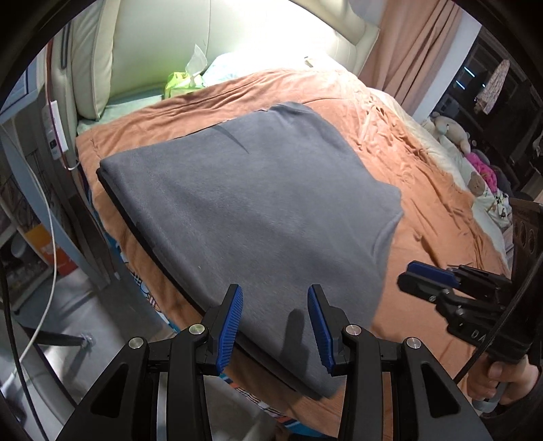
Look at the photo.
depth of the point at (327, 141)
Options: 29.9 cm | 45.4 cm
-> 29.9 cm
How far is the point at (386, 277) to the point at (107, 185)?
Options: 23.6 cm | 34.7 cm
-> 34.7 cm
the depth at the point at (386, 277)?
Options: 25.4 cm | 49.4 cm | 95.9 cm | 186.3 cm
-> 25.4 cm
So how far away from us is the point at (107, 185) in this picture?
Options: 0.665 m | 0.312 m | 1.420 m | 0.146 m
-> 0.146 m
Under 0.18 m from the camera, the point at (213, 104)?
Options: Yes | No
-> No
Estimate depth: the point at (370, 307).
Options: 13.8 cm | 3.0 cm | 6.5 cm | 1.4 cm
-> 13.8 cm
